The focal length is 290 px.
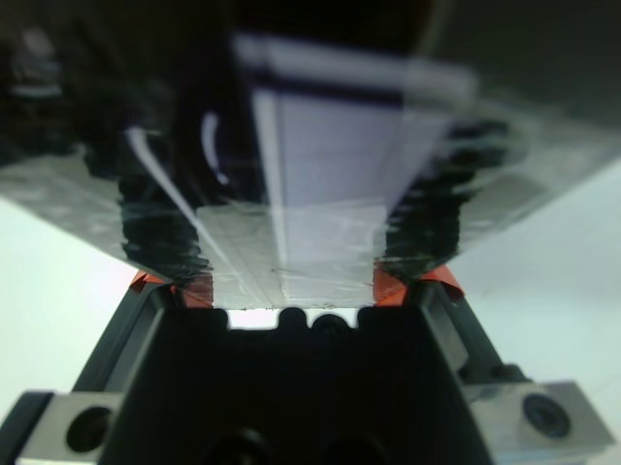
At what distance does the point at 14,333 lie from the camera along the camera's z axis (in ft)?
0.600

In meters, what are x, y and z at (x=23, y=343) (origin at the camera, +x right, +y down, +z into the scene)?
(-0.172, 0.064, 0.183)

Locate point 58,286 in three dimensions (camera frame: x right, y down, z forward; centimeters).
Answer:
(-13.9, 2.6, 17.2)

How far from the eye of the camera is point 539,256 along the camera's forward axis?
0.135 metres

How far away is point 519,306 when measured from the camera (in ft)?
0.465

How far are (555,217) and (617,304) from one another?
0.056 meters

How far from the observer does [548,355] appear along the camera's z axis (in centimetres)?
14.5

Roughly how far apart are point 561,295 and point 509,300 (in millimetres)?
23

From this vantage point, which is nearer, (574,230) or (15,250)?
(574,230)

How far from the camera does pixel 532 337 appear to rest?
14.4cm

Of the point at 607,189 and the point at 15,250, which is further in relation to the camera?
the point at 15,250

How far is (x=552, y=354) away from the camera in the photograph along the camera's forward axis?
5.69 inches

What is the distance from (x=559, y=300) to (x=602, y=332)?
0.095 feet

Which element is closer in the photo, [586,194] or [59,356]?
[586,194]

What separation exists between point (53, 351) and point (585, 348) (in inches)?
11.78

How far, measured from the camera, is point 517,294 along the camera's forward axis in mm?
141

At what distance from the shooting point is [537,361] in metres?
0.147

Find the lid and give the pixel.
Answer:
[320,184]
